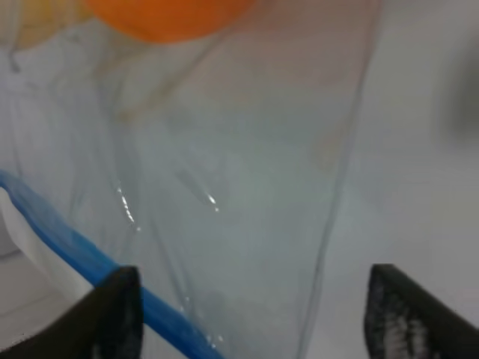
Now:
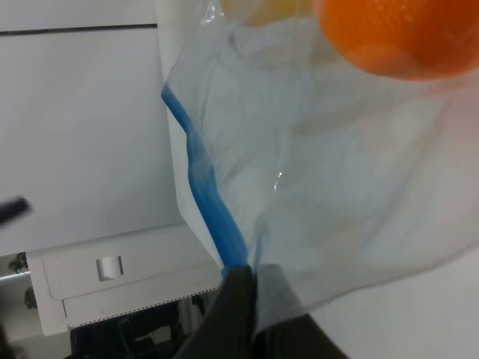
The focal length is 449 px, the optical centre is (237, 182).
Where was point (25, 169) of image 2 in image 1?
out of view
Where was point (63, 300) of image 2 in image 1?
out of view
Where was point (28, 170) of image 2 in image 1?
out of view
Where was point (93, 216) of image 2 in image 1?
out of view
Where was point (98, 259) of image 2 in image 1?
out of view
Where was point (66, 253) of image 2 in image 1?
out of view
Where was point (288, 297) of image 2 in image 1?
on the gripper
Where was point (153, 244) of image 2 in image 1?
out of view
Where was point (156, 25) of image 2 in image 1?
out of view
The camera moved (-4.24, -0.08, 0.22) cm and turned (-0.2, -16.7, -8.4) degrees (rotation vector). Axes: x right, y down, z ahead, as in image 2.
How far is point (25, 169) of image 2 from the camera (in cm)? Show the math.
Same point in image 1: out of view, so can't triangulate
Depth by eye ≈ 74.1 cm
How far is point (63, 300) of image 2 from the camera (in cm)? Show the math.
Same point in image 1: out of view, so can't triangulate
Depth by eye ≈ 105.3 cm
